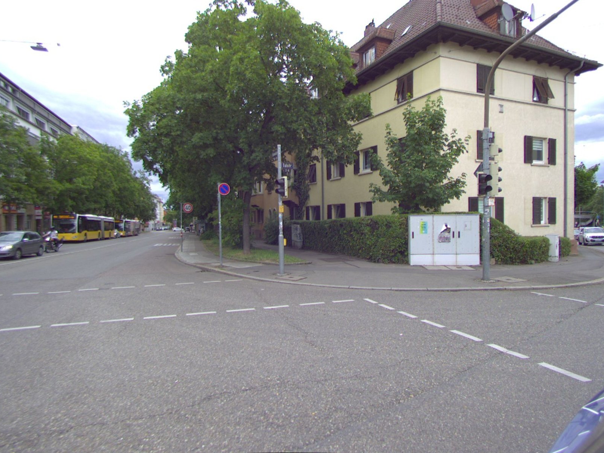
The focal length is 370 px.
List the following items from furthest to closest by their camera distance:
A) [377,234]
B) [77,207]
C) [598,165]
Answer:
[77,207], [598,165], [377,234]

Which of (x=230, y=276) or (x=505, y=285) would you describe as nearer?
(x=505, y=285)

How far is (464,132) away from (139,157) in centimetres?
1386

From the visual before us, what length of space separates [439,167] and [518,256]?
4.02 metres

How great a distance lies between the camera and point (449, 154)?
13.7 meters

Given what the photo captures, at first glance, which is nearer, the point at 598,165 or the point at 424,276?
the point at 424,276

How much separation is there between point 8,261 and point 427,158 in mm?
19679

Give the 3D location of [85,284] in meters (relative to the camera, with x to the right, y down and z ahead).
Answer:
(-6.23, 1.59, 10.64)

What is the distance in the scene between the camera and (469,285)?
9.23 meters

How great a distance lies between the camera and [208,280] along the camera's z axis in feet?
36.3

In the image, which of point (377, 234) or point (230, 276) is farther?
point (377, 234)

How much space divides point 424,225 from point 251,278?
6.12 meters

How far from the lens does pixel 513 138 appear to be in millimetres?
17905

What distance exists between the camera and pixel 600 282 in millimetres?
9984

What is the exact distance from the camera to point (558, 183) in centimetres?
1931

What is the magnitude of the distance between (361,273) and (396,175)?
5885mm

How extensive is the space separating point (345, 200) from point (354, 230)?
8.10 m

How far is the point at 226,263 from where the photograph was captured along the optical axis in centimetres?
1450

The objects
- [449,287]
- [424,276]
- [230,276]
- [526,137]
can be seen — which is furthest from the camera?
[526,137]

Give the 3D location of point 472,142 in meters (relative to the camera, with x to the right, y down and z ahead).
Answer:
(7.55, -3.60, 16.78)

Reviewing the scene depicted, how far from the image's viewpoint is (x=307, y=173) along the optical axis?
28081 mm

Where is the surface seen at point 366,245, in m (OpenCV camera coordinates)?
(2.48, 0.71, 14.53)

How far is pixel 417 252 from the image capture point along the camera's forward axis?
12.9 m
